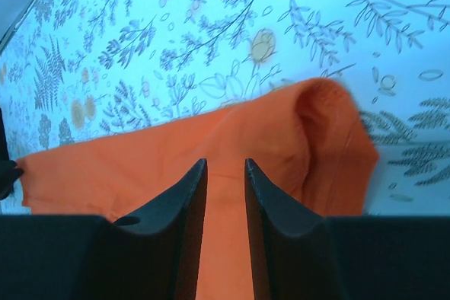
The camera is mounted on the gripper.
1. if the hand moves 30 cm straight ahead, does it still fall short of the floral cloth @ (x=145, y=35)
Reply YES or NO.
NO
2. Is the floral cloth @ (x=145, y=35) leftward or rightward of the gripper?
Left for the floral cloth @ (x=145, y=35).
3. How deep is the orange cloth @ (x=302, y=132) relative to the fingertips, in the gripper's pointing direction, in centimeters? Round it.
About 2 cm along the axis.
4. Which side of the fingers is the orange cloth @ (x=302, y=132) on, and how far over, in centimeters? Round it.
Roughly 4 cm to the right.
